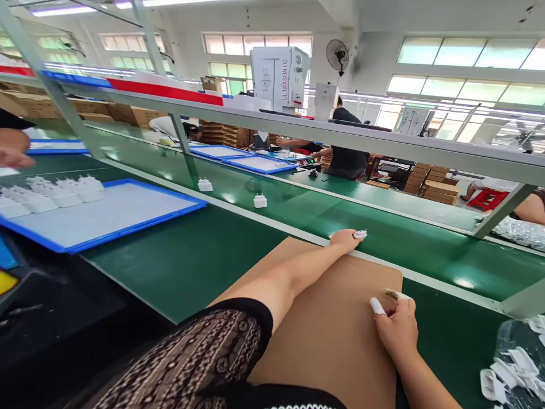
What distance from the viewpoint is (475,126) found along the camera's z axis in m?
2.71

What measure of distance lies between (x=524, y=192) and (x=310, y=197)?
35.57 inches

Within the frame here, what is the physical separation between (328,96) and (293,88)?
100.1 cm

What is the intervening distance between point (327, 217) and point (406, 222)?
1.191ft

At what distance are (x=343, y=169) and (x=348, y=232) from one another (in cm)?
92.1

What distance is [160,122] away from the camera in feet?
8.84

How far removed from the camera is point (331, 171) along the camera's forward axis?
4.331 feet

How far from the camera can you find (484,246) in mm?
500

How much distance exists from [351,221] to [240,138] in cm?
503.4

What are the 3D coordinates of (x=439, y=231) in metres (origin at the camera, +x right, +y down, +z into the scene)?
(0.699, 0.156, 0.574)

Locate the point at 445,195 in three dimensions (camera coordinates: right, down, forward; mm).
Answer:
(2598, -199, 2047)

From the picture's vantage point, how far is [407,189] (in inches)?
101.87

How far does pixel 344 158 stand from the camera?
4.038ft

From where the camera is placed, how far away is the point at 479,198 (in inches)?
81.85

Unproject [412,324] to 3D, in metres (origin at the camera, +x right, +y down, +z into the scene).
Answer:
(0.244, 0.298, 0.254)

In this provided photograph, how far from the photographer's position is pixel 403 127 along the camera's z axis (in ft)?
7.38

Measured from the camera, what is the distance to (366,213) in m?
0.76
